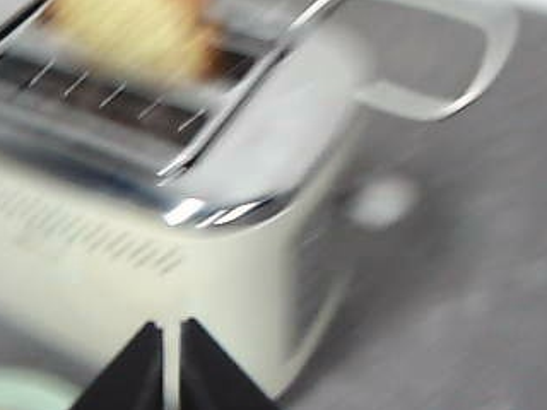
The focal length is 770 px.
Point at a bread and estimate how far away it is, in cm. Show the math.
Location: (129, 5)
Edges: (52, 1), (216, 25)
Size in pixels = sqrt((216 - 52)^2 + (25 - 1)^2) = 166 px
Physical size: about 9.6 cm
Distance = focal length * physical size / size in pixels = 770 * 9.6 / 166 = 44.5 cm
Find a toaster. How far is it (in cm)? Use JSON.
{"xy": [98, 204], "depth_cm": 35.5}
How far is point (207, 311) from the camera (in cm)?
37.2
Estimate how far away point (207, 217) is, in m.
0.334
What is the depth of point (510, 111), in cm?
62.6
